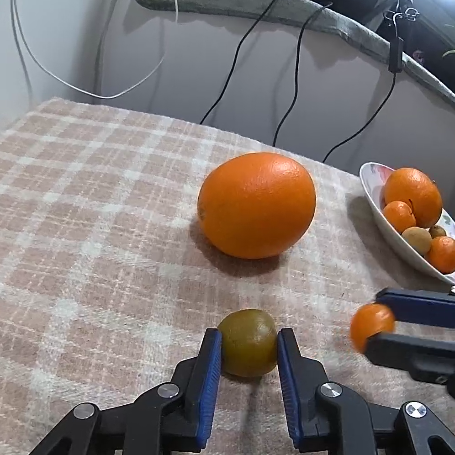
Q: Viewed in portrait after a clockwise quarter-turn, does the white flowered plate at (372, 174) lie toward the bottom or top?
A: Bottom.
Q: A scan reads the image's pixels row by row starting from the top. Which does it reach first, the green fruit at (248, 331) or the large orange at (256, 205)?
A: The large orange.
